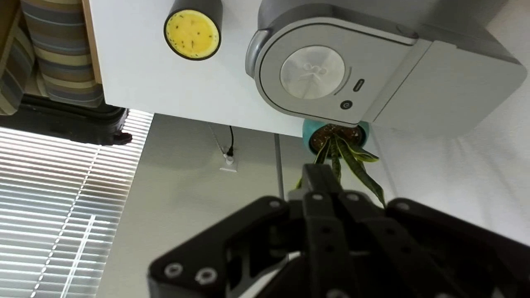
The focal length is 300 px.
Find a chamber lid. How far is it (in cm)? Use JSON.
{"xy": [331, 74], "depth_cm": 29.2}
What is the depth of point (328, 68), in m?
0.288
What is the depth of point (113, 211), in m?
1.044
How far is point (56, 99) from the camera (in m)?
0.778
